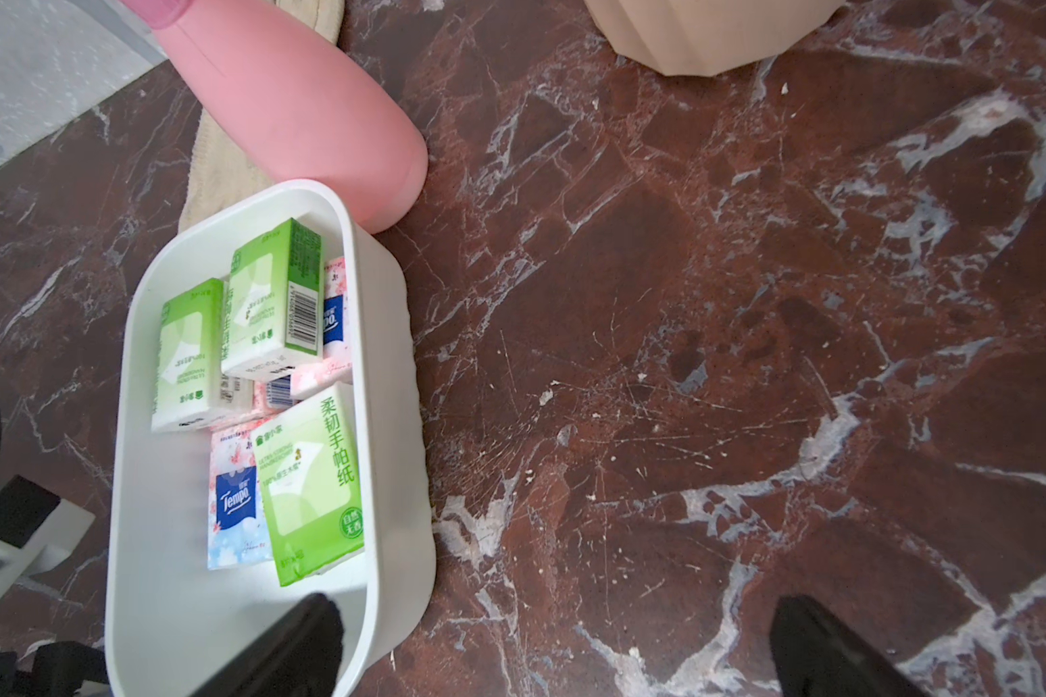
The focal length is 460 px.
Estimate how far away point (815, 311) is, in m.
0.214
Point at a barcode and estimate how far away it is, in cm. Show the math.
Location: (302, 300)
Edges: (302, 286), (302, 346)
Span in the image = 346 - 286 = 60 px
Actual span: about 3.1 cm
Distance from the camera = focal length * actual span / span in the image = 460 * 3.1 / 60 = 23.8 cm
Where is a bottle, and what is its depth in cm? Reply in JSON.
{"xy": [311, 117], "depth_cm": 23.6}
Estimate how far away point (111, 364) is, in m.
0.373
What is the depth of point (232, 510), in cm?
26.2
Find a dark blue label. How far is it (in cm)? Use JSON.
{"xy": [234, 486], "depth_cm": 26.3}
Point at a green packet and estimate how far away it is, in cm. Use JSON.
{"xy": [307, 452], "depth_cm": 21.5}
